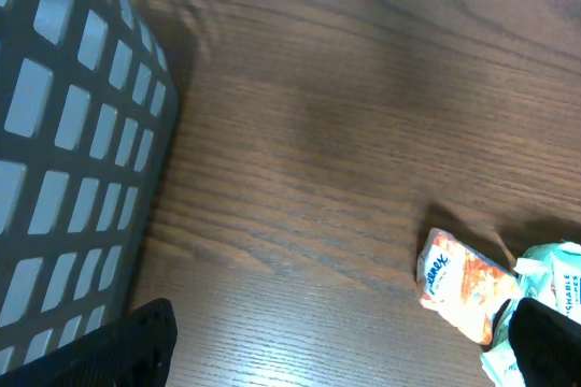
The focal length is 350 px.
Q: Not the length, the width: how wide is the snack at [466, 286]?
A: About 57mm.
